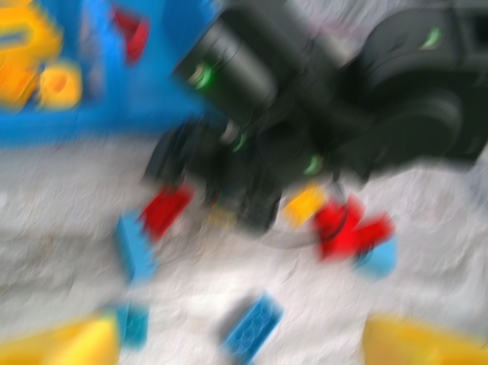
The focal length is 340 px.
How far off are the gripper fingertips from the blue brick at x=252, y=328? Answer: approximately 27.3 cm
